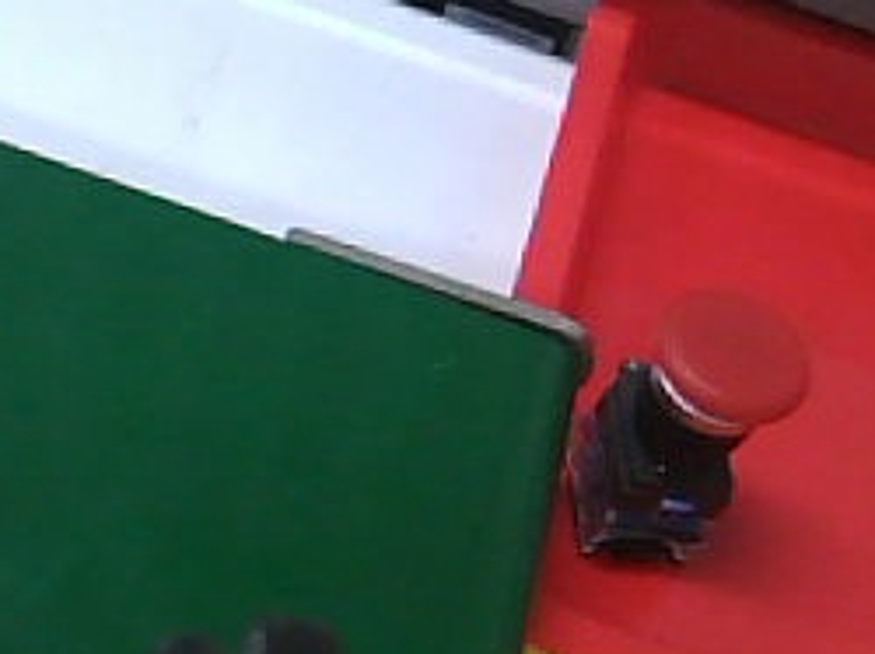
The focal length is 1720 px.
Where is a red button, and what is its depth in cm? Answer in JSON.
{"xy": [733, 354], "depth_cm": 41.2}
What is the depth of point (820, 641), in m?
0.458
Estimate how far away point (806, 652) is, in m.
0.456
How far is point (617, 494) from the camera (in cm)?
44.2
